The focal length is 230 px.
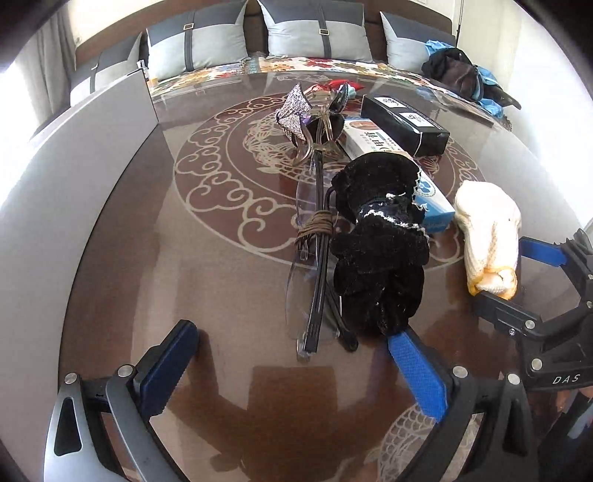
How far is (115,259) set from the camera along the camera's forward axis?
5.41 inches

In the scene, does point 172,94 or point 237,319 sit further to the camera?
point 172,94

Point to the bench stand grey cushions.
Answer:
(315, 33)

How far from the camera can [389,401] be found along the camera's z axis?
0.301 feet

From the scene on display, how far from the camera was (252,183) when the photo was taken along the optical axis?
172 millimetres

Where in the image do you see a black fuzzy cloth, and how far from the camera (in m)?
(377, 252), 0.087 m

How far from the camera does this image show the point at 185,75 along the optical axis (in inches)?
28.62

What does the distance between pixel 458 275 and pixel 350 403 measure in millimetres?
111

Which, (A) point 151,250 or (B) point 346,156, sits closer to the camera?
(A) point 151,250

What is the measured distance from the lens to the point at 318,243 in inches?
4.48

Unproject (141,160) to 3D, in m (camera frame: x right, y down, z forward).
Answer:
(-0.174, -0.112, 0.206)

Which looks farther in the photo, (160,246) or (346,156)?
(346,156)

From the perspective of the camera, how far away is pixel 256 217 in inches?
6.04

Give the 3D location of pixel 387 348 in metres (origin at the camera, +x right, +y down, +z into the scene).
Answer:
(0.051, 0.049, 0.107)

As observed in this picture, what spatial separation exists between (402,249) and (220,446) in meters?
0.126

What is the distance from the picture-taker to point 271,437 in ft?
0.278

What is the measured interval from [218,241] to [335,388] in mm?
111

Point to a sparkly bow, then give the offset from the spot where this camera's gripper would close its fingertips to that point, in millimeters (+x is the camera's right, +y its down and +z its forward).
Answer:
(294, 111), offset (3, -136, 4)

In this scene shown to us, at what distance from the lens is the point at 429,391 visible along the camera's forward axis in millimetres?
62

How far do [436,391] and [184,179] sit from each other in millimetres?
223
